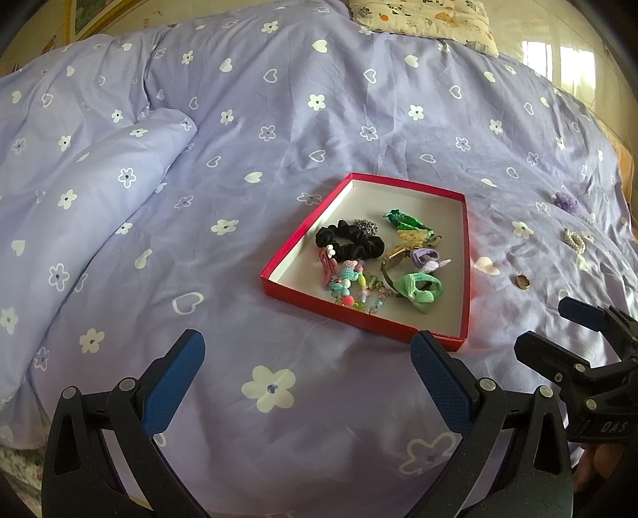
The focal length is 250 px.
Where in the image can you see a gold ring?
(522,282)

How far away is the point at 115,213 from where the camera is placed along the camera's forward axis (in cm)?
36.1

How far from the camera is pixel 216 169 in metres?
0.496

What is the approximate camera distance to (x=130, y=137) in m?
0.397

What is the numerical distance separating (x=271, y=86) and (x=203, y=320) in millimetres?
537

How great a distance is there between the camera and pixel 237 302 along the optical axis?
251 millimetres

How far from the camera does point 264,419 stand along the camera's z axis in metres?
0.154

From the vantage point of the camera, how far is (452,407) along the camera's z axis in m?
0.063

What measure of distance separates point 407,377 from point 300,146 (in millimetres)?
494

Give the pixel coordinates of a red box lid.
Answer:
(465,255)

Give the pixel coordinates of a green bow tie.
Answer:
[419,288]

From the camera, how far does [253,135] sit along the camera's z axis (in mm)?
524

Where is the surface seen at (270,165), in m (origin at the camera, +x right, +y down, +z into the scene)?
(-0.078, -0.204, 0.485)

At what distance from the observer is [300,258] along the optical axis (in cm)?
30.1

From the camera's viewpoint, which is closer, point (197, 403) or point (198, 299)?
point (197, 403)

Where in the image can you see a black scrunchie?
(351, 238)

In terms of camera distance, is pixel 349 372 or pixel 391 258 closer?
pixel 349 372

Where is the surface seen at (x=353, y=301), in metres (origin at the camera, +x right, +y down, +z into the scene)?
(0.044, 0.037, 0.230)

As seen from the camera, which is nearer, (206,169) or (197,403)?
(197,403)

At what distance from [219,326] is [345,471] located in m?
0.174

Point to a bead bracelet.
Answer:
[354, 290]

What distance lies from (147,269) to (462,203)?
19.71 inches

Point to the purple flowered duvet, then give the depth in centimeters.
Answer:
(278, 119), 50.4 centimeters
